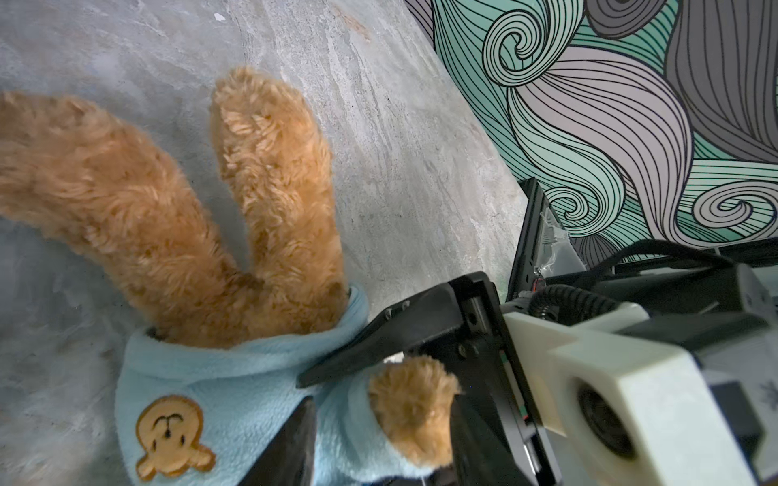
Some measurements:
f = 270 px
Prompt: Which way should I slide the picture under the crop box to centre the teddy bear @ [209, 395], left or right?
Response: right

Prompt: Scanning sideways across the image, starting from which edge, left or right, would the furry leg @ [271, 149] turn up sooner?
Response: left

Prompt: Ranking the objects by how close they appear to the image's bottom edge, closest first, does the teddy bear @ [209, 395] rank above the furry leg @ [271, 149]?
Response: yes

